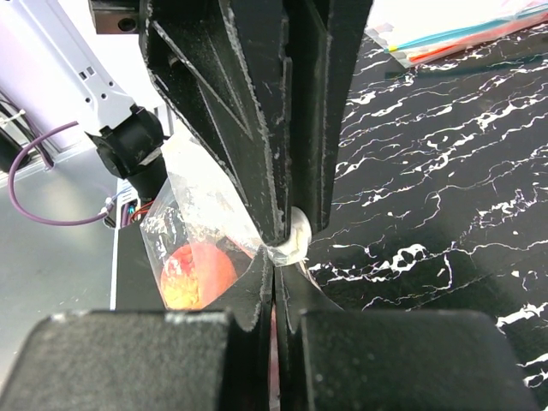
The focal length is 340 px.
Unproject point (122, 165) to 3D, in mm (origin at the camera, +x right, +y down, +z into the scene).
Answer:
(-210, -59, 453)

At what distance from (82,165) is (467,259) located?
2.305ft

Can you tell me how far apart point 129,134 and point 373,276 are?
347 mm

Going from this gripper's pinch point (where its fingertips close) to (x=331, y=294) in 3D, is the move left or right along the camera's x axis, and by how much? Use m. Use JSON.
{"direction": "right", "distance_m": 0.059}

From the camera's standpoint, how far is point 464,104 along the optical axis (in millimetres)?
489

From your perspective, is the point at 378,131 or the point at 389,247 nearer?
the point at 389,247

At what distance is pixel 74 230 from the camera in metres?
0.549

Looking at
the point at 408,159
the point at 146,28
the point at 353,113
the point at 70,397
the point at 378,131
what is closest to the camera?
the point at 70,397

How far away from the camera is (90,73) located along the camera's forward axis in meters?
0.385

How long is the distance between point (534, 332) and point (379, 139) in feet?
0.987

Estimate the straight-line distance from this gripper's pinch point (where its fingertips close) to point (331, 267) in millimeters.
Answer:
238

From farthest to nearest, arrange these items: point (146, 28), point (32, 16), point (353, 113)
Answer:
point (353, 113) → point (32, 16) → point (146, 28)

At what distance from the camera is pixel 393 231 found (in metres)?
0.382

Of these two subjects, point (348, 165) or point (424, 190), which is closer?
point (424, 190)

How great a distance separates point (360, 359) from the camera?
0.031m

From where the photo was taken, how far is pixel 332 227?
1.343 feet

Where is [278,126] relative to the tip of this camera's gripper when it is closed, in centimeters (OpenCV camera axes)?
(0.2, -4.2, -5.8)

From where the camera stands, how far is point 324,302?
0.274 ft

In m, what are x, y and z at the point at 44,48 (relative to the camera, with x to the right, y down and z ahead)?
(-0.243, -0.168, 0.346)

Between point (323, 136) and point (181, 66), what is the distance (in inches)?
2.40

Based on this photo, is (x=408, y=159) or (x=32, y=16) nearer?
(x=32, y=16)

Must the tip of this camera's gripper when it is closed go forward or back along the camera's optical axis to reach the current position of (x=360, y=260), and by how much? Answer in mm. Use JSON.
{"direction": "forward", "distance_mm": 221}

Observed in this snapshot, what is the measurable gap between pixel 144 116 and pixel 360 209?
0.308m

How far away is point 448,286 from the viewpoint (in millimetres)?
325

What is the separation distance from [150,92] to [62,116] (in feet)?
0.630

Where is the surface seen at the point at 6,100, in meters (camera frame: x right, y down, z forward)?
(-0.544, -0.218, 0.665)

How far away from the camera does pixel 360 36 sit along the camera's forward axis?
9.3cm
